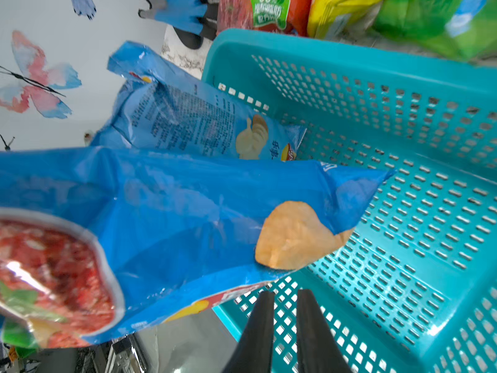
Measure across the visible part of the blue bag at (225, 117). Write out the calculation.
Actual span ≈ 19.1 cm
Edge pixels: (117, 94), (303, 134)
Span in pixels = sqrt((303 - 117)^2 + (134 - 94)^2) = 190 px
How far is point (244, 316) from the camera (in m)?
0.222
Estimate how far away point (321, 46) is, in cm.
15.6
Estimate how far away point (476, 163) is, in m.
0.176
